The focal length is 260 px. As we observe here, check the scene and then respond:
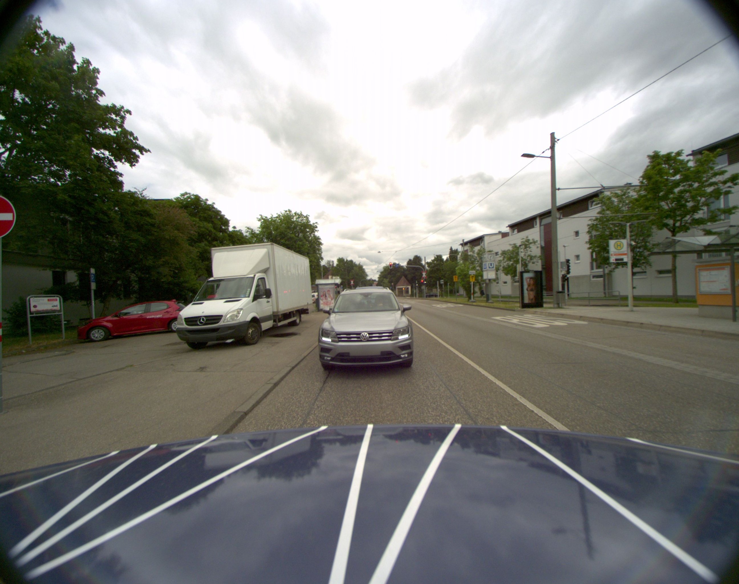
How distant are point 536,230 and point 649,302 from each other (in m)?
17.1

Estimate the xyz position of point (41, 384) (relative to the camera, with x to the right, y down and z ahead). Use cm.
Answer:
(-671, 182, 528)

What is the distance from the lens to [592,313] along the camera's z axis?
12.6m

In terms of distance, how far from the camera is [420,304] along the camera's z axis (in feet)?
95.8

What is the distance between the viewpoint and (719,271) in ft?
27.3

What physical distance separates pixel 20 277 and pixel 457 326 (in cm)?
2303

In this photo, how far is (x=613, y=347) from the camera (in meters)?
6.97

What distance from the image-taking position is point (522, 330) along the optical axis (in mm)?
10366

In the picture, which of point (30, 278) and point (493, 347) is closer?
point (493, 347)

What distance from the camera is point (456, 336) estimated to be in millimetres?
9235

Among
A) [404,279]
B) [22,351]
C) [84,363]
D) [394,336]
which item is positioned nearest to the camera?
[394,336]

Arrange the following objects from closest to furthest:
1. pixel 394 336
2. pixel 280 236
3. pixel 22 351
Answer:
pixel 394 336, pixel 22 351, pixel 280 236

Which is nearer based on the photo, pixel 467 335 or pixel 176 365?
pixel 176 365

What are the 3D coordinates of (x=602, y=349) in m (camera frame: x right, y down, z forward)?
(6.12, 1.43, 6.85)

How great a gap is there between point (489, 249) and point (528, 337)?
41.6 metres

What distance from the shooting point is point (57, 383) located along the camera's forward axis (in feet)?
17.6

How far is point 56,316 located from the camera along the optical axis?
1284cm

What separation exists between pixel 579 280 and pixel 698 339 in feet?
86.9

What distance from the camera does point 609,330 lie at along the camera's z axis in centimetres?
906

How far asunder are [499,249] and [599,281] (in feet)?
57.9

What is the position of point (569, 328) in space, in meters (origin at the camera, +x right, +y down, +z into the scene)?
(7.63, 1.28, 9.97)

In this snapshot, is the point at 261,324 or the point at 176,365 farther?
the point at 261,324

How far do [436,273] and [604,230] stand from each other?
39.2 m
